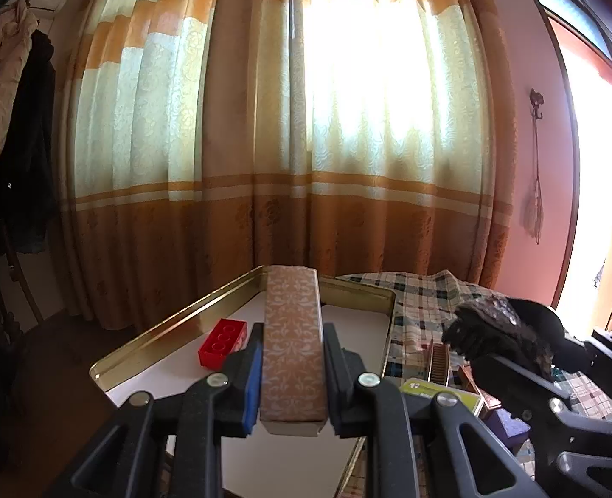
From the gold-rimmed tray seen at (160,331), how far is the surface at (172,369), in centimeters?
3.8 cm
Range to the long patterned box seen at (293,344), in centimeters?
9.9 cm
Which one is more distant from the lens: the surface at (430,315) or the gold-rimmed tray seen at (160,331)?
the surface at (430,315)
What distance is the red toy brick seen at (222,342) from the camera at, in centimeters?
23.1 cm
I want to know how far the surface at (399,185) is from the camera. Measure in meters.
0.697 m
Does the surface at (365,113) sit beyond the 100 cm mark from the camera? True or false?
false
